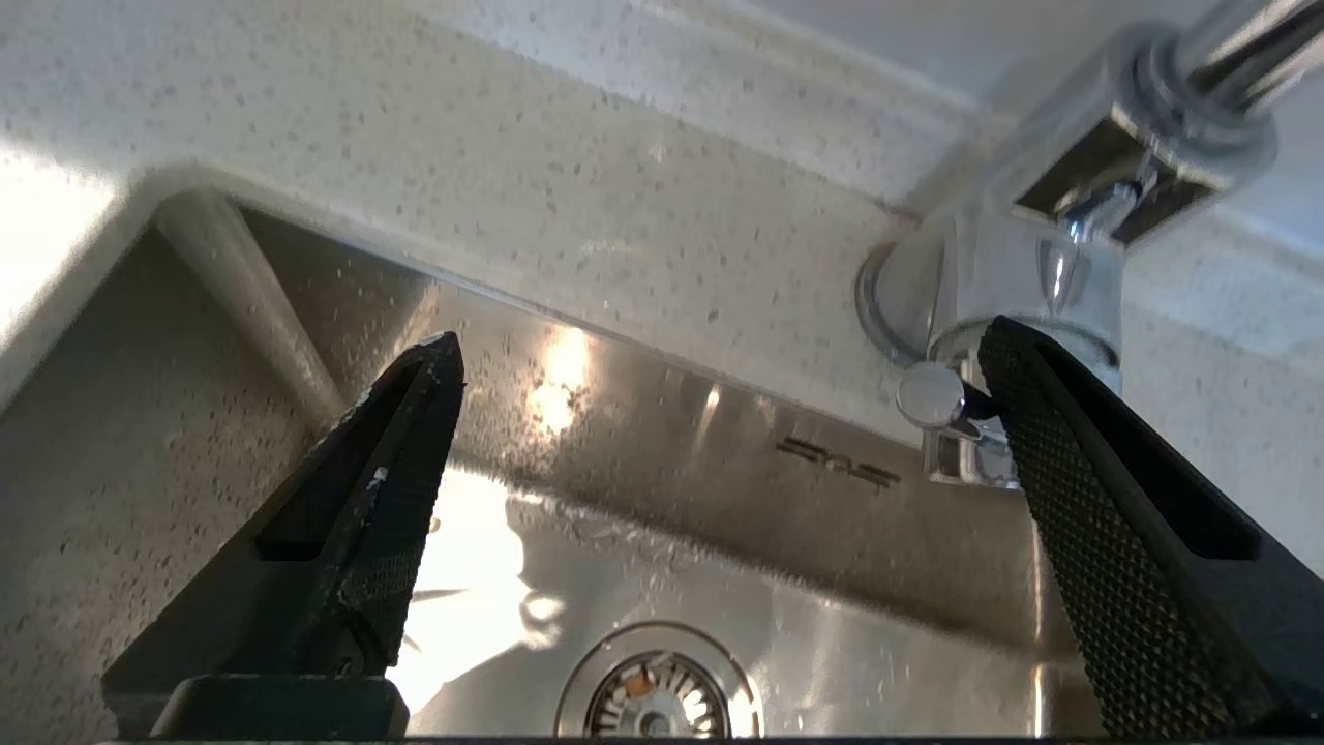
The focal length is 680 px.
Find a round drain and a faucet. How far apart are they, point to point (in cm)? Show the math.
Round drain: pixel (659, 686), depth ≈ 39.1 cm
Faucet: pixel (1146, 138), depth ≈ 18.0 cm
Difference across the image ≈ 27.7 cm
Depth difference = 39.1 − 18.0 = 21.1 cm
Distance = √(difference across the image² + depth difference²) = √(27.7² + 21.1²) = 34.8 cm
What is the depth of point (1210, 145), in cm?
17.4
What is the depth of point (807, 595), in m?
0.425
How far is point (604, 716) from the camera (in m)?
0.381
